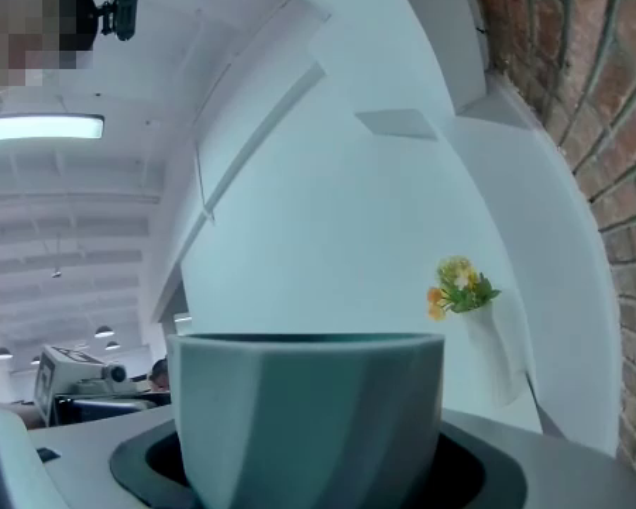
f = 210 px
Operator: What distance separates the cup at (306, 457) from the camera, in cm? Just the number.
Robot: 4
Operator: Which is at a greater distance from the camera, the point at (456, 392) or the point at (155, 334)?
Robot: point at (155, 334)
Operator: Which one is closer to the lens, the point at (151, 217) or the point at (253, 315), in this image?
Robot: point at (253, 315)
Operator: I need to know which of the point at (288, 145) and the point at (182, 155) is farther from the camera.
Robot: point at (182, 155)
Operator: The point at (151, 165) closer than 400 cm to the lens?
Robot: yes
